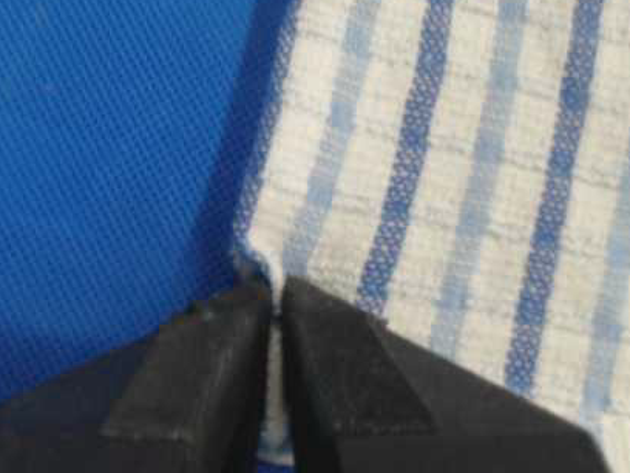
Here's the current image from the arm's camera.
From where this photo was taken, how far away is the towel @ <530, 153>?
~7.0 inches
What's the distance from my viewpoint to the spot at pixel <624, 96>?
~7.2 inches
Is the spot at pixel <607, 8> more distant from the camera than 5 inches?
yes
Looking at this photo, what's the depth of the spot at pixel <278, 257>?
~6.3 inches
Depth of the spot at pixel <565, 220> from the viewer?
~7.0 inches
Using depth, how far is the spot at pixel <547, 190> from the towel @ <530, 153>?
~0.3 inches
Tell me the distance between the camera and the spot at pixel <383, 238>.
~6.6 inches
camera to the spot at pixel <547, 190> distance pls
~7.0 inches
